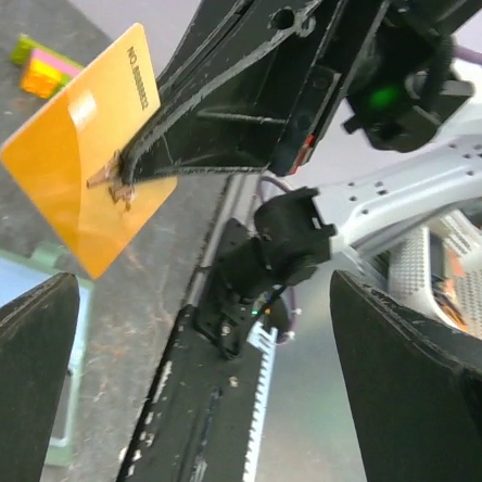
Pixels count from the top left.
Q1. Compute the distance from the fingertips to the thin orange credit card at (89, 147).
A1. The separation between the fingertips and the thin orange credit card at (89, 147) measures 5.4 cm.

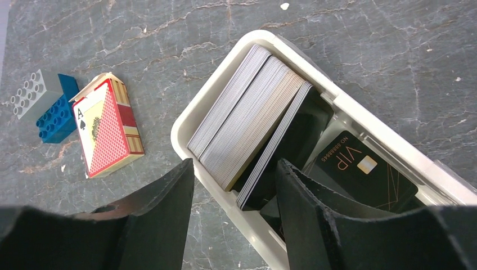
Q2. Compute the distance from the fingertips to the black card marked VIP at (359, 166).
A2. The separation between the fingertips and the black card marked VIP at (359, 166) measures 8.5 cm.

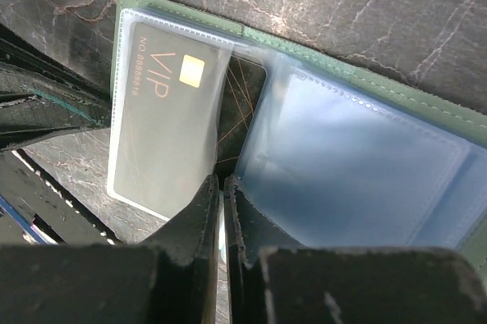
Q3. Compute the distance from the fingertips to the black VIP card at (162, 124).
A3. The separation between the fingertips and the black VIP card at (162, 124) measures 3.4 cm.

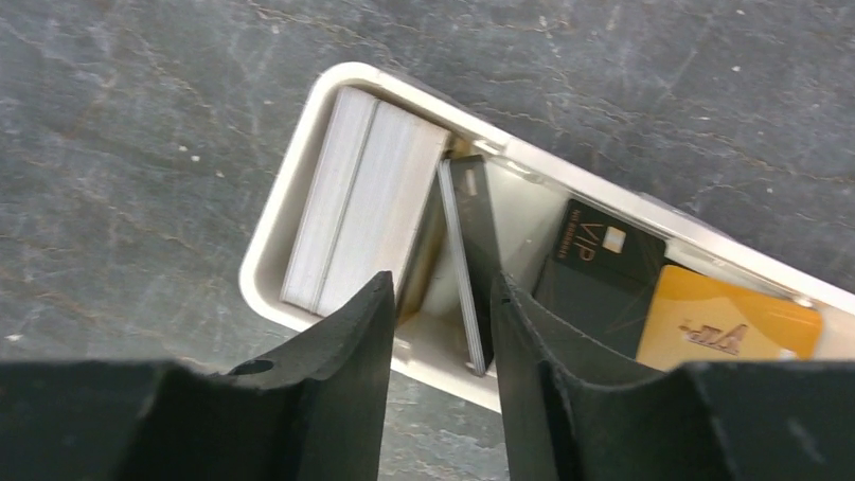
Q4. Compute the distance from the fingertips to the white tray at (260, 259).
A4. The separation between the fingertips and the white tray at (260, 259) measures 6.9 cm.

